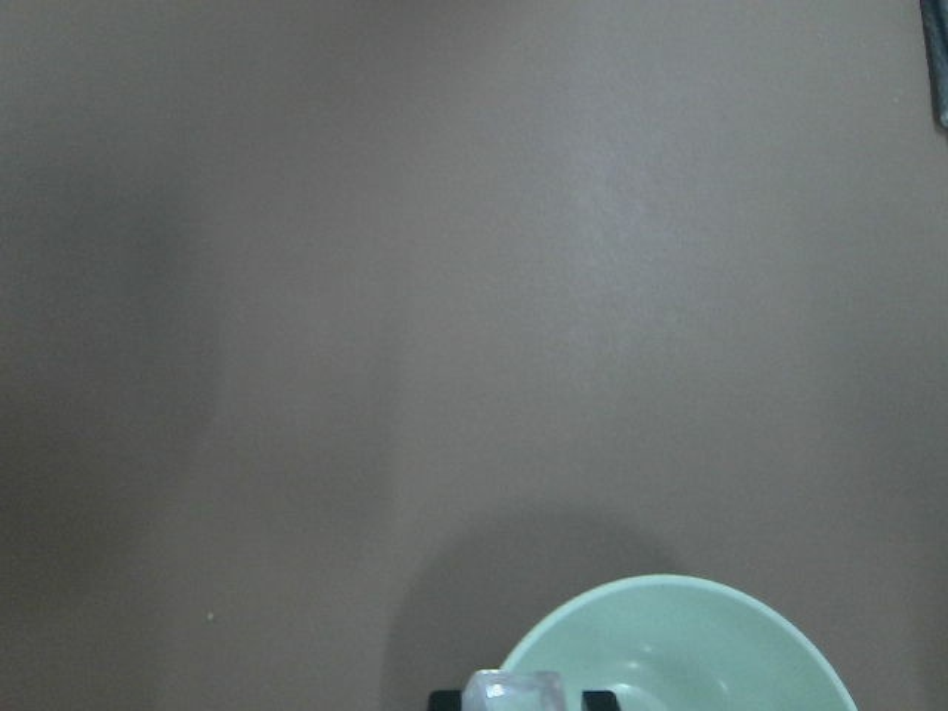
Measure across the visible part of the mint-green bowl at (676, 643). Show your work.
Real size ≈ 9.8 cm
Edges: (519, 642), (812, 642)
Apparent size = 812 − 519 = 293 px
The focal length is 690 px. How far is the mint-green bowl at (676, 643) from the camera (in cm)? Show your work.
Distance = focal length × real size / apparent size = 690 × 9.8 / 293 = 23.1 cm
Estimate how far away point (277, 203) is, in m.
0.307
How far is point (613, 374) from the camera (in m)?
0.303
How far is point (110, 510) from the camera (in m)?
0.259
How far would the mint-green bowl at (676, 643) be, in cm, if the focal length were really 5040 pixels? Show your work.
Distance = focal length × real size / apparent size = 5040 × 9.8 / 293 = 168.6 cm
